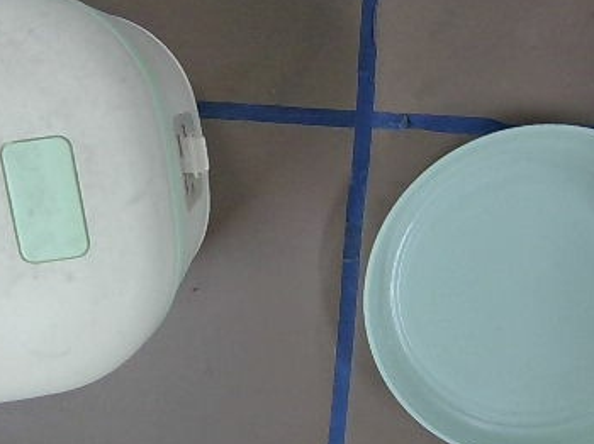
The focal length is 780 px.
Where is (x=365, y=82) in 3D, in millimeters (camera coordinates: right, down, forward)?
(40, -82, 459)

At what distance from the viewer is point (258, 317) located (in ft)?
1.599

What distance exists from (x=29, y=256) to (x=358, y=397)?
0.875 ft

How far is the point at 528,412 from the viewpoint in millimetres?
485

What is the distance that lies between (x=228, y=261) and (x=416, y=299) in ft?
0.380

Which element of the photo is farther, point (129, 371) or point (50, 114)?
point (129, 371)

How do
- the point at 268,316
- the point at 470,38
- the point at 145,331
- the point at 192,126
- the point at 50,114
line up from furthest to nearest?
the point at 268,316 > the point at 470,38 > the point at 192,126 > the point at 145,331 > the point at 50,114

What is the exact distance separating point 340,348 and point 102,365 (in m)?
0.213

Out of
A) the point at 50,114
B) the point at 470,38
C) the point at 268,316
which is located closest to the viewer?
the point at 50,114

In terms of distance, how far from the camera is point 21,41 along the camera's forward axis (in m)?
0.276

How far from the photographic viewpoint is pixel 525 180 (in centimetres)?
45.6

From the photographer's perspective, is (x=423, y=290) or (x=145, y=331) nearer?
(x=145, y=331)

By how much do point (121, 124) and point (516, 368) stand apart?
12.02 inches

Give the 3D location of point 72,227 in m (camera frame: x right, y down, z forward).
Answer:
(-0.082, 0.002, 0.286)

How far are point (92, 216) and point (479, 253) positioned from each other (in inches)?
10.12

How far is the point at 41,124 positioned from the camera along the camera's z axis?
27.9cm

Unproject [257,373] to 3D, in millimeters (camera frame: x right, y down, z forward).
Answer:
(-25, 95, 494)

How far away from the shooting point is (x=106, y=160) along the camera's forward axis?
0.284 m

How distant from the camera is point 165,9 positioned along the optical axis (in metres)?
0.454

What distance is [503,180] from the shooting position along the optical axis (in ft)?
1.493

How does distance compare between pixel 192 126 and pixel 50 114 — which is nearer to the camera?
pixel 50 114

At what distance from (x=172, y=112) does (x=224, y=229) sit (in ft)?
0.563

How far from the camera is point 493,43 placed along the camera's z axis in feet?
1.484
